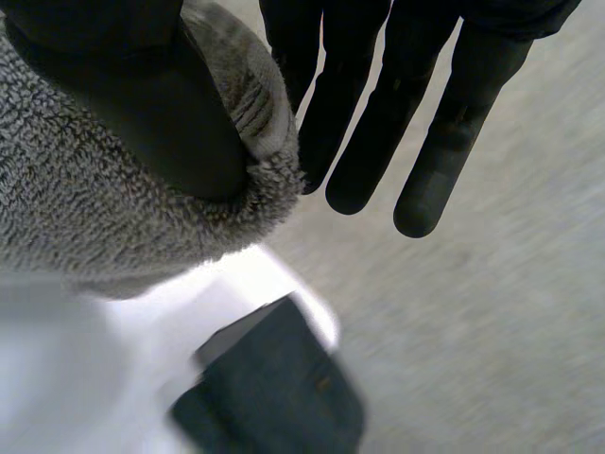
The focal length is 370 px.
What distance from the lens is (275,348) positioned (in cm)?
43.9

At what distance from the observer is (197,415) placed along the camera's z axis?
36.2 centimetres

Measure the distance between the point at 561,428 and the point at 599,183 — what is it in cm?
48.4

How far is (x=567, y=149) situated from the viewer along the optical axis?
21.98 inches

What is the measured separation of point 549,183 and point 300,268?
0.456 meters

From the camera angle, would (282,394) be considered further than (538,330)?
No

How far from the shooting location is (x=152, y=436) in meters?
0.342

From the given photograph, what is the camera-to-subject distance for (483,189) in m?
0.613

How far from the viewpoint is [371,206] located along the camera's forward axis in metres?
0.682

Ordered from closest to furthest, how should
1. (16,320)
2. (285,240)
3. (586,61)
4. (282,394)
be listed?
(16,320)
(282,394)
(586,61)
(285,240)

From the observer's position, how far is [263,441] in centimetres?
35.9

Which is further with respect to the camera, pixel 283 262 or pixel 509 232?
pixel 283 262

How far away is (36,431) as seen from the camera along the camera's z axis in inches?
11.30

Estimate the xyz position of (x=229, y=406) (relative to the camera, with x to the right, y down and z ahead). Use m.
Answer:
(-0.069, 0.181, 0.368)

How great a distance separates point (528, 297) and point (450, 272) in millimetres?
138

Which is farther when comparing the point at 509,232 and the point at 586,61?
the point at 509,232

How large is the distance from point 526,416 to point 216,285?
664mm

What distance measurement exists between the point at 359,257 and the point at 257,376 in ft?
1.243

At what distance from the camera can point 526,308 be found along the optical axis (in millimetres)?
663

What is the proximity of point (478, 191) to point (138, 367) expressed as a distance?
1.832ft

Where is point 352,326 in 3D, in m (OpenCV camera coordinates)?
(0.110, 0.215, 0.777)

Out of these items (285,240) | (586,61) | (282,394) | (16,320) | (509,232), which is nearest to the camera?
(16,320)

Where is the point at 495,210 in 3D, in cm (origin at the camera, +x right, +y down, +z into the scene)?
(32.9, -2.3, 62.0)
